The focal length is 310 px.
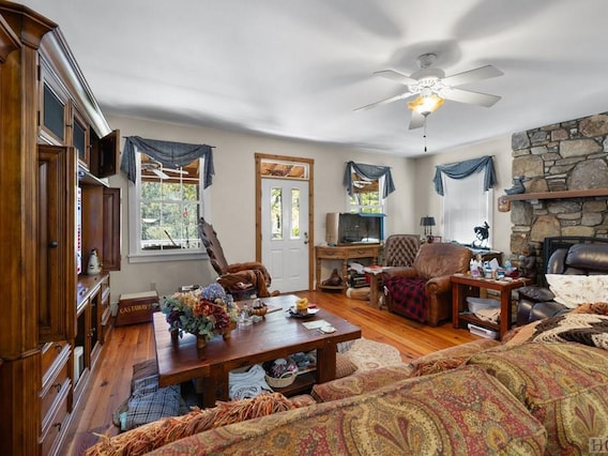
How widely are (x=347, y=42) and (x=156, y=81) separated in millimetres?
1817

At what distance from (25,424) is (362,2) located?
2696mm

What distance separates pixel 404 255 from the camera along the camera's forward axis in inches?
206

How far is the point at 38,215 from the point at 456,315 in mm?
3725

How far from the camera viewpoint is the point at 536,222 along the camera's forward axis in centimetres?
414

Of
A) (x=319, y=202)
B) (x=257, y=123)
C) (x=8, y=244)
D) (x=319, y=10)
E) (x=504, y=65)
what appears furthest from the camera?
(x=319, y=202)

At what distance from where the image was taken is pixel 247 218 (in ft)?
15.4

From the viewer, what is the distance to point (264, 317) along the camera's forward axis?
7.93ft

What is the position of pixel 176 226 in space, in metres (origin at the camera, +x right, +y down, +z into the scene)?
(-1.75, -0.02, 4.29)

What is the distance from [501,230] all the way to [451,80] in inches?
134

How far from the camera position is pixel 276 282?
501 centimetres

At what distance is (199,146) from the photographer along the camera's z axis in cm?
425

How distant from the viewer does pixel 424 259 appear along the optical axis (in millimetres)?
4188

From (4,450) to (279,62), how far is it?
277 cm

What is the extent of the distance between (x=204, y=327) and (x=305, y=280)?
352cm

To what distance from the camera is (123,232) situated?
13.0ft

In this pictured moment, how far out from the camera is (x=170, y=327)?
6.51 ft

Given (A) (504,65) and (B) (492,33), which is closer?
(B) (492,33)

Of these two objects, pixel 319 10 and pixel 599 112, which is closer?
pixel 319 10

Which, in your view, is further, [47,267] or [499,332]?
[499,332]

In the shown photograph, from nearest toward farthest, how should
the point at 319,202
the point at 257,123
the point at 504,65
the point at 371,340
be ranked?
the point at 504,65
the point at 371,340
the point at 257,123
the point at 319,202

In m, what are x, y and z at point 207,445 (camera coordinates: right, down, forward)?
(-0.16, 0.37, 0.52)

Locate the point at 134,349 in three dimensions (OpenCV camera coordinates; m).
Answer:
(-1.63, 1.17, 3.02)
